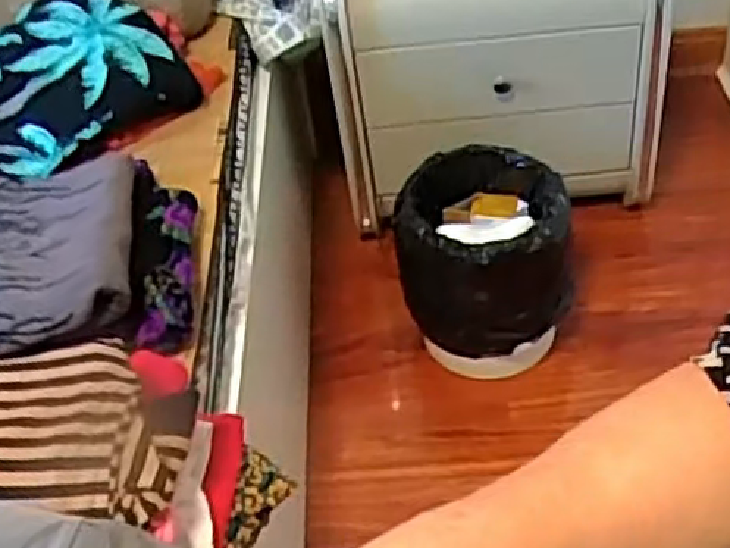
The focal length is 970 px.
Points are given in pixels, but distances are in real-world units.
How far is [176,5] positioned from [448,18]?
1.273 ft

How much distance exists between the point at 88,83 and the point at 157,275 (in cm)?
36.4

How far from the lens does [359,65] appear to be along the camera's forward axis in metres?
1.395

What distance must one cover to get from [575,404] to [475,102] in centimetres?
45.9

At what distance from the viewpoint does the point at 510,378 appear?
135.8 centimetres

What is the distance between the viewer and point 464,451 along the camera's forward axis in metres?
1.318

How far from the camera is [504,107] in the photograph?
1.409 m

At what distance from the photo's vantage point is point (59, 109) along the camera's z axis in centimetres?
116.5

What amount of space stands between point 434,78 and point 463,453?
533 mm

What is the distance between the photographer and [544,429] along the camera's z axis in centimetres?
133.1

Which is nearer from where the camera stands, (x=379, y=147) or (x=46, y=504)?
(x=46, y=504)

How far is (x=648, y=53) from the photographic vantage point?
4.605 feet

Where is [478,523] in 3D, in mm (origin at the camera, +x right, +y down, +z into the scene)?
(38, 82, 320)

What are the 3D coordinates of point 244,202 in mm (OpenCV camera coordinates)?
(-132, -81, 1115)

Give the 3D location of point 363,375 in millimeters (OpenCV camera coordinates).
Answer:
(2, 149, 1446)

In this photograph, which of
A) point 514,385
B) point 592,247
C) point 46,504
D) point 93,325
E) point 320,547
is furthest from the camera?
point 592,247

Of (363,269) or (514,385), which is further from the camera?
(363,269)

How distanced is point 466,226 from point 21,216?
1.758ft

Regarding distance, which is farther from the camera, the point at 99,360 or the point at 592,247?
the point at 592,247

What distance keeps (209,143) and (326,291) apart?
403 millimetres

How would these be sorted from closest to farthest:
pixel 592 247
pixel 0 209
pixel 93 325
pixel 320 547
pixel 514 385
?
pixel 93 325 < pixel 0 209 < pixel 320 547 < pixel 514 385 < pixel 592 247

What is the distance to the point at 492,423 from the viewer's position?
4.383 feet

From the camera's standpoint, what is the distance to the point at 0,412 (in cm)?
72.4
